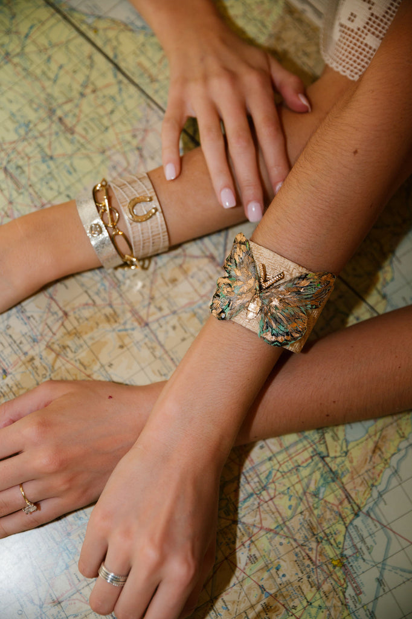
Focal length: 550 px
Question: What's the depth of the point at <164, 324> in this frame?
Answer: That's 0.395 m.

Question: Quick one: depth of the gold chain bracelet @ <113, 229>?
Answer: I'd estimate 0.358 m.

Question: Find the distance between the gold chain bracelet @ <113, 229> and the point at <275, 79>.
Answer: Somewhere around 0.160 m.

